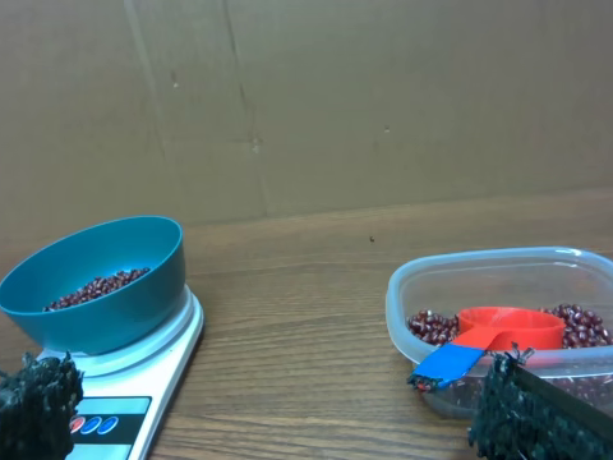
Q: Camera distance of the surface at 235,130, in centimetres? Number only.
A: 60
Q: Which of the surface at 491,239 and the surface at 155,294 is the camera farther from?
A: surface at 491,239
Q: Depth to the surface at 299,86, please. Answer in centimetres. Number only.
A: 56
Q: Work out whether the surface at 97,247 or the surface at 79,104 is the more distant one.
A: surface at 79,104
